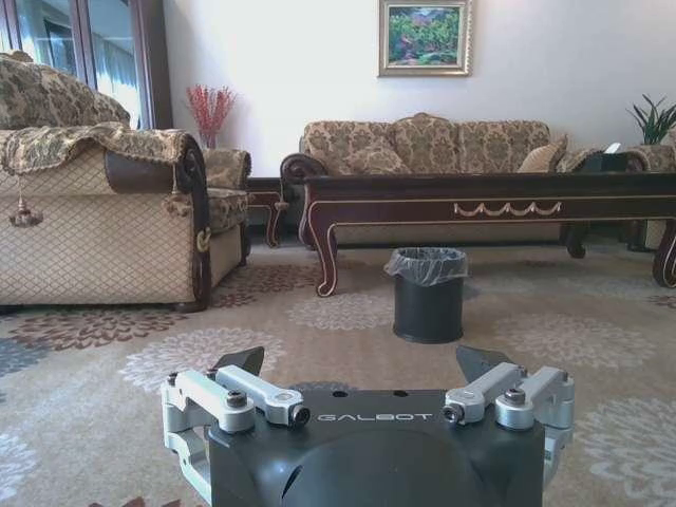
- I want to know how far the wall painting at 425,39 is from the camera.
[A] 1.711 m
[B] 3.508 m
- [B] 3.508 m
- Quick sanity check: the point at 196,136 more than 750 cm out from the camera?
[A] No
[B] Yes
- [A] No
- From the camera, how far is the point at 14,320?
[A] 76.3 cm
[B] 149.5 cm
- [B] 149.5 cm
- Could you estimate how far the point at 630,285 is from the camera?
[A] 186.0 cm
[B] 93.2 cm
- [A] 186.0 cm
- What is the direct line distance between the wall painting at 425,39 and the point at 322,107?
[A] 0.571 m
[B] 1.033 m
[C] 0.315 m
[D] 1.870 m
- [B] 1.033 m
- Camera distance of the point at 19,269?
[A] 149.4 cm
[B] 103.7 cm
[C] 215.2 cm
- [A] 149.4 cm
